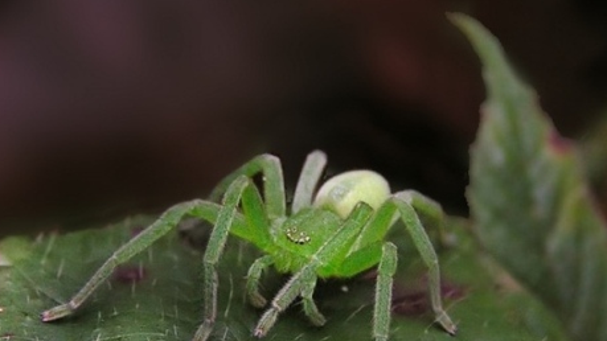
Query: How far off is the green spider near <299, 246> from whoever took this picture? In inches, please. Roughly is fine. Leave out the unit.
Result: 4
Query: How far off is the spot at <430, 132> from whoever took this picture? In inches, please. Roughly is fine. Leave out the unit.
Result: 4
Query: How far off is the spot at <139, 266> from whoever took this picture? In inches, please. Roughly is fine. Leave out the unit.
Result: 3
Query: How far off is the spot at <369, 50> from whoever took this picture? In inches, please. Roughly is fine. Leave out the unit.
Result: 4
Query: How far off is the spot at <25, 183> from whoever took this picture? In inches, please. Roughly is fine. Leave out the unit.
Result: 4
